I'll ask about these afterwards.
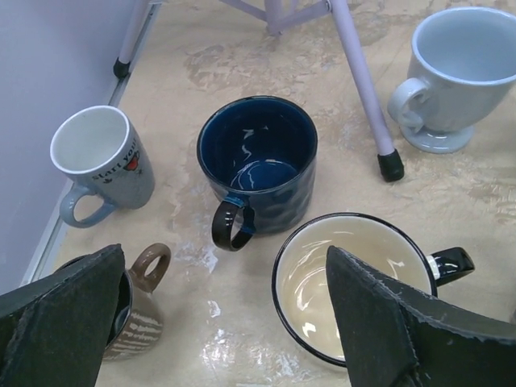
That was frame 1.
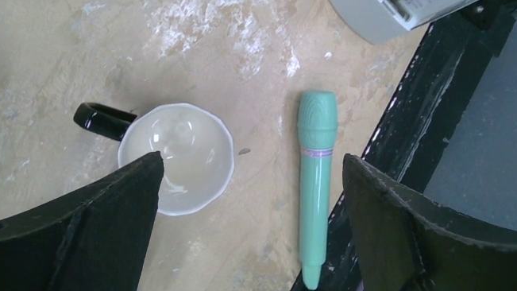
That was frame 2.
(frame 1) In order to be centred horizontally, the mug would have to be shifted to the right.
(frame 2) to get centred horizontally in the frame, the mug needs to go right.
